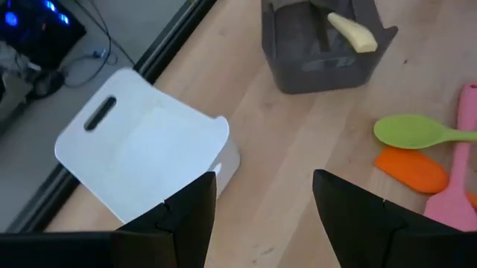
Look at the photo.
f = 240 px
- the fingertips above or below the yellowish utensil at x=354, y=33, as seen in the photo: below
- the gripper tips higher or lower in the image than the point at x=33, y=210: higher
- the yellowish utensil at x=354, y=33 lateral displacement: right: 10 centimeters
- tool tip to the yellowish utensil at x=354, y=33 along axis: 16 centimeters
